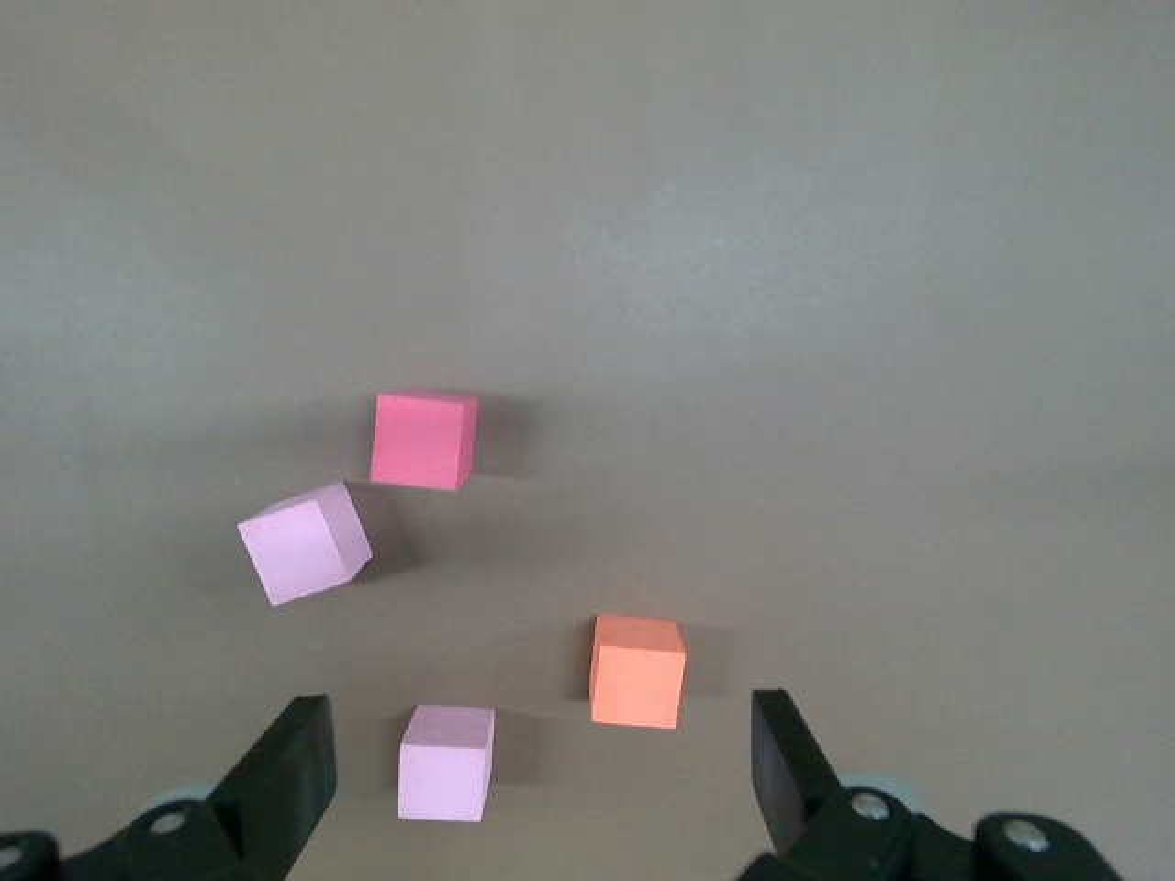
Q: width of the orange block at (637, 652)? Tell me briefly.
A: Something like 6.6 cm.
Q: need width of the pink cube at (307, 546)
Tell me briefly.
A: Best guess: 7.9 cm.
Q: Is the width of the purple block at (447, 747) above 13 cm? True or false?
A: False
